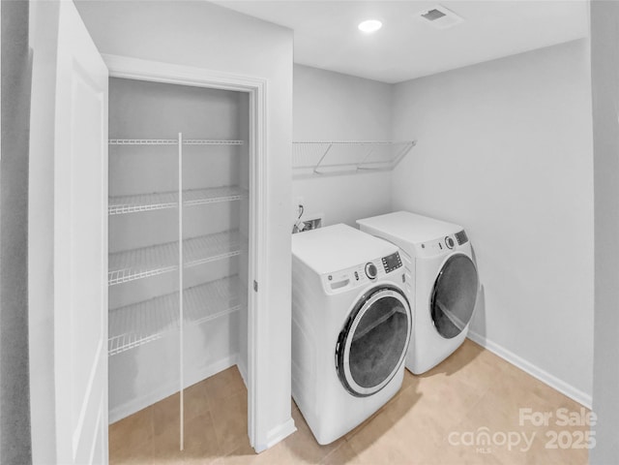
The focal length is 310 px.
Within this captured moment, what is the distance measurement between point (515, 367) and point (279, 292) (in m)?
2.05

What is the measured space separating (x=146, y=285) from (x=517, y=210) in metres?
2.67

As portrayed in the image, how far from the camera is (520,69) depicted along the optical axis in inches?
85.2

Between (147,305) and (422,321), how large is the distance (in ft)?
6.21

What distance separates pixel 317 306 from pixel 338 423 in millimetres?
708

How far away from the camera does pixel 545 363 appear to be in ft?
7.47

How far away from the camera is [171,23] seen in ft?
4.30

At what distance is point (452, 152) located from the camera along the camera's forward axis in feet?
8.77

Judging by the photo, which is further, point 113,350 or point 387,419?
point 387,419

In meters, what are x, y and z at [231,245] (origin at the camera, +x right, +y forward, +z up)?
(-0.56, 2.20, -0.09)

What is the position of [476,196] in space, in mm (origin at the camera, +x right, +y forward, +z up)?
(1381, 2547, 300)

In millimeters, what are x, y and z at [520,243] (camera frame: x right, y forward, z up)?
(1600, 2330, -84)

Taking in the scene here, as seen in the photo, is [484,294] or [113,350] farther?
[484,294]

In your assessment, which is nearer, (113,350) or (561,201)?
(113,350)

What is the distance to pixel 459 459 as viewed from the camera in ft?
5.68

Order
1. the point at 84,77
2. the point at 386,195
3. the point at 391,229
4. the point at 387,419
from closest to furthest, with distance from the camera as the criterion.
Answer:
the point at 84,77
the point at 387,419
the point at 391,229
the point at 386,195

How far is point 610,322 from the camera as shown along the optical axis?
0.27 metres

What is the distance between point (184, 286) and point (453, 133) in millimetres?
2479

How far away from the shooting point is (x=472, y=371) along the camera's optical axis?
7.82ft

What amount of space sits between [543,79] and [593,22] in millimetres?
2380

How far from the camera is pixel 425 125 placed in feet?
9.37

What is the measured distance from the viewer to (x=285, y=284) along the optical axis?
1764 mm

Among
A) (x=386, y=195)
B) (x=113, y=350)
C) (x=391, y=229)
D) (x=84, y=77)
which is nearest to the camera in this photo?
(x=84, y=77)
